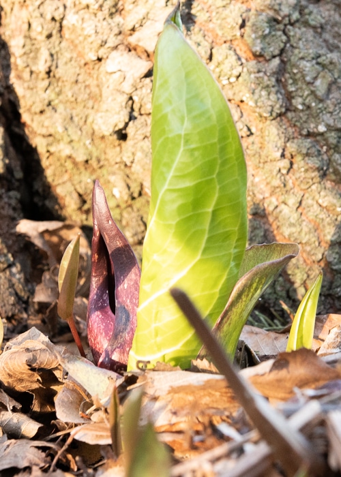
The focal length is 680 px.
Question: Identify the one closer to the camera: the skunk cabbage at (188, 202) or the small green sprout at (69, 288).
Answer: The skunk cabbage.

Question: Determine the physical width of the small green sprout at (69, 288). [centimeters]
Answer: Approx. 1.0 centimeters.

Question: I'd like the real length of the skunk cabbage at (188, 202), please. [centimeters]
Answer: Approx. 18.8 centimeters.

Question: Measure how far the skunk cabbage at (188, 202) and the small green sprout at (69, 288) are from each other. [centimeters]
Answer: Approx. 10.7 centimeters.

